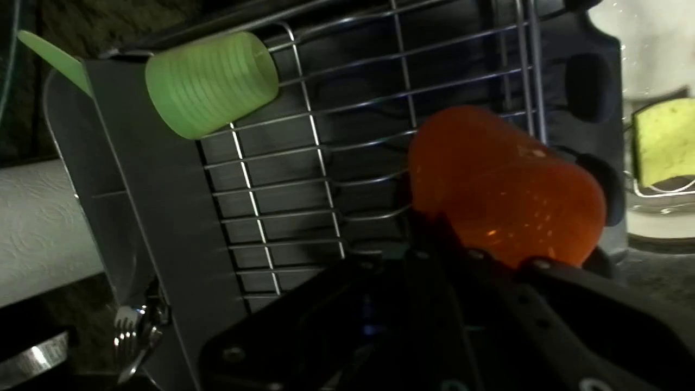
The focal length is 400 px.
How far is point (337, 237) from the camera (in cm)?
39.7
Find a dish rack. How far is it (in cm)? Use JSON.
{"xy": [326, 147], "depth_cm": 36.7}
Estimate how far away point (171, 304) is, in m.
0.34
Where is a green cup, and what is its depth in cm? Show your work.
Position in the image: (211, 84)
Edges: (155, 107), (269, 53)
Span in the image = √((269 - 155)² + (107 - 53)²) = 126 px
Actual span ≈ 10.1 cm
Depth = focal length × actual span / span in the image = 400 × 10.1 / 126 = 32.1 cm
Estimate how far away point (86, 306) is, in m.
0.63
